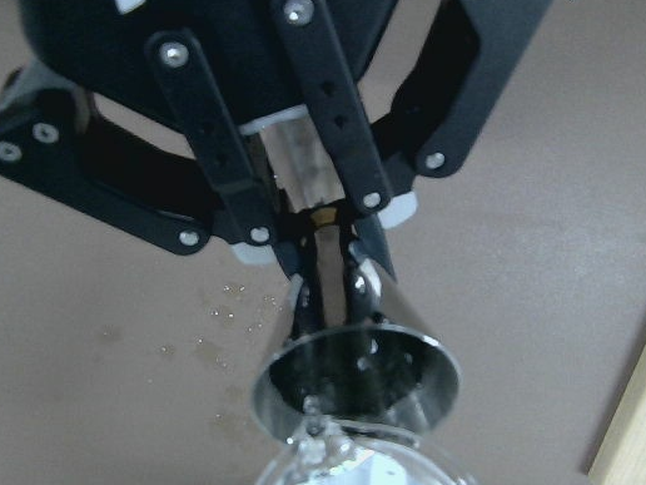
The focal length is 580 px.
Say whether the spot at pixel (632, 125) is located less than 19 cm from the camera that shot this. Reply YES or NO.
NO
Would you say the spot at pixel (308, 204) lies more than 8 cm from where the camera is? Reply YES or NO.
YES
Along the viewing direction, how far away is the spot at pixel (502, 59) in cm?
13
